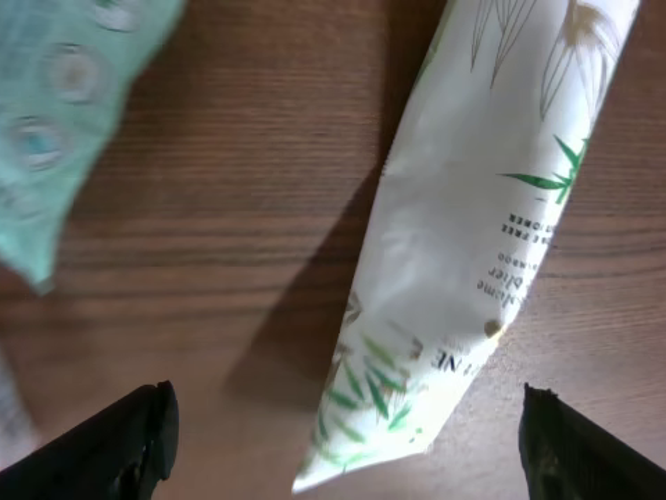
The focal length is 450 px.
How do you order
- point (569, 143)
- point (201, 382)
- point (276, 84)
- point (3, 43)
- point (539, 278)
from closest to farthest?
point (3, 43), point (569, 143), point (276, 84), point (201, 382), point (539, 278)

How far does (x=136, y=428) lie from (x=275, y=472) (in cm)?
12.8

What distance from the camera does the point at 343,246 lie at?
0.169 m

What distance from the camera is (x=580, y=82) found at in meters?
0.117

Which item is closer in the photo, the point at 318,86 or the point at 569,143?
the point at 569,143

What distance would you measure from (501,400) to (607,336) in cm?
6.1

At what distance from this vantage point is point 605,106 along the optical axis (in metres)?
0.176

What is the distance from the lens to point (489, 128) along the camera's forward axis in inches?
5.11

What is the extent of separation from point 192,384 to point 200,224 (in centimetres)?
6.4

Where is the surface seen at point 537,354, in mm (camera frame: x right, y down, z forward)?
(96, 49, 210)

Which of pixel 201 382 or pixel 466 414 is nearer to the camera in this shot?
pixel 201 382

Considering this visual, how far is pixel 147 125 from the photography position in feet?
0.462

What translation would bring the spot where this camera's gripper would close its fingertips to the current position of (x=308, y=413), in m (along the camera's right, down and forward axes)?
(-0.011, 0.034, 0.095)

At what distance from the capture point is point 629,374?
0.229m

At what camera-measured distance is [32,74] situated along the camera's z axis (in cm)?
10.3

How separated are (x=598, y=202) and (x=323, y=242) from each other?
0.120 meters

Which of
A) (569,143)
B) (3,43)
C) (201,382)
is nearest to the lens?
(3,43)

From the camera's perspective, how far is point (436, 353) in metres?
0.147

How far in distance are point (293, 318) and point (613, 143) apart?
5.85 inches

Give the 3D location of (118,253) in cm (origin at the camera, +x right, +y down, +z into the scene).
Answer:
(-7.2, 0.1, 15.1)

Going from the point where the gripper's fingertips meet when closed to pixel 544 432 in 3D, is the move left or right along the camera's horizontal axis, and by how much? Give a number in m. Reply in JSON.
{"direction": "right", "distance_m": 0.039}

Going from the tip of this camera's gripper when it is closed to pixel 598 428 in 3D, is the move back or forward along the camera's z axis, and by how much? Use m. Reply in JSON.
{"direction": "back", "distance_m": 0.021}

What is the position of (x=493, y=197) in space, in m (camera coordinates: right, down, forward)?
(0.047, -0.015, 0.133)

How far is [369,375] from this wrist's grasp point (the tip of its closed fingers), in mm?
60

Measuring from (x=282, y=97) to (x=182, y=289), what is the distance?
7.5cm

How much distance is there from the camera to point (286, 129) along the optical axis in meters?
0.151

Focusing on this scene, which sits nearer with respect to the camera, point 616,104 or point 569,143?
point 569,143
